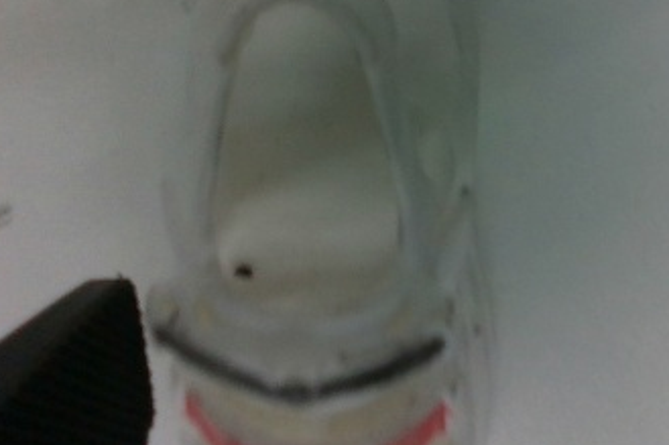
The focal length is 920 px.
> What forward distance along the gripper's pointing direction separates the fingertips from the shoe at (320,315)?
Around 1.5 cm.
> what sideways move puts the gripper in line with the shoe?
2.4 cm left.
